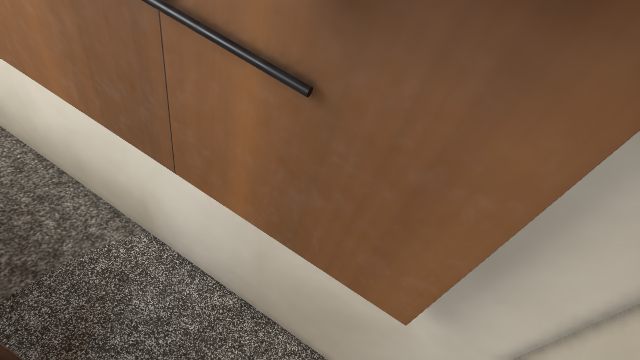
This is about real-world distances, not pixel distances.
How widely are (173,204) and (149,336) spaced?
1.844 feet

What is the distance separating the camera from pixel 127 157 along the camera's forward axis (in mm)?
1365

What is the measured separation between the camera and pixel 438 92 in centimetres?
47.8

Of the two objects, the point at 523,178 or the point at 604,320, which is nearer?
the point at 523,178

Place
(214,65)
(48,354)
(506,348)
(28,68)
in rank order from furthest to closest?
(48,354) → (28,68) → (506,348) → (214,65)

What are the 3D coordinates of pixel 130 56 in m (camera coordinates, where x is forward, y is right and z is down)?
(0.776, -0.431, -0.281)

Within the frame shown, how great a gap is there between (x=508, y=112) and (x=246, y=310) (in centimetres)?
145.8

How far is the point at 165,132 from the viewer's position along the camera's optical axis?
2.906 ft

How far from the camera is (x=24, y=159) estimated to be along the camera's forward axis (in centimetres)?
183.0

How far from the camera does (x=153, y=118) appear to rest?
87.6 cm

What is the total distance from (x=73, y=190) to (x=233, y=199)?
4.481 feet

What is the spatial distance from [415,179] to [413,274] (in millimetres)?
248

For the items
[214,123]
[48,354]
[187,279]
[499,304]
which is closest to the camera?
[214,123]

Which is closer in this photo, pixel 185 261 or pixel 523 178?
pixel 523 178

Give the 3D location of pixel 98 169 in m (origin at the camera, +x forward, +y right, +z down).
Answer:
(1.586, -1.028, -0.049)

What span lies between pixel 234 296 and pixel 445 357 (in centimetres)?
96.8

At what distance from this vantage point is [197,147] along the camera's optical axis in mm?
852

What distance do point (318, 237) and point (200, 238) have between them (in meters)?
0.830

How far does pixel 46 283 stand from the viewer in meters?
1.461

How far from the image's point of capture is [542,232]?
660mm

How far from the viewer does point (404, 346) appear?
1.146 meters

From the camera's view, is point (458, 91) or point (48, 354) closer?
point (458, 91)

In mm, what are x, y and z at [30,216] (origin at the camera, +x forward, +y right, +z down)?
(1635, -1385, 175)
